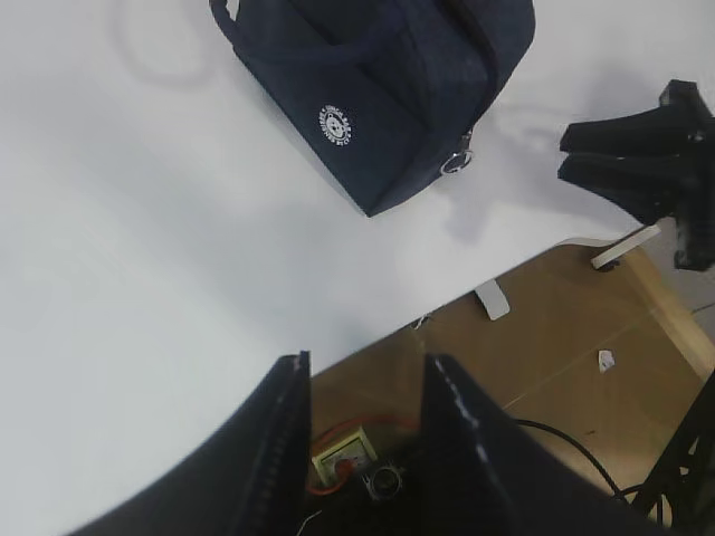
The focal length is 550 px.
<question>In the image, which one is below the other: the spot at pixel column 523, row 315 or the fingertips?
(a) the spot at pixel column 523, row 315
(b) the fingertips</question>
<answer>b</answer>
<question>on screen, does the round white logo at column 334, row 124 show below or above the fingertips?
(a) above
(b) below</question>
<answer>a</answer>
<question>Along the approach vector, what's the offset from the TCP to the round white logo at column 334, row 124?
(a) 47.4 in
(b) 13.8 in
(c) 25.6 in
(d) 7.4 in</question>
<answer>b</answer>
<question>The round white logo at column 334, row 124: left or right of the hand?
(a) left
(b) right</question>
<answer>a</answer>
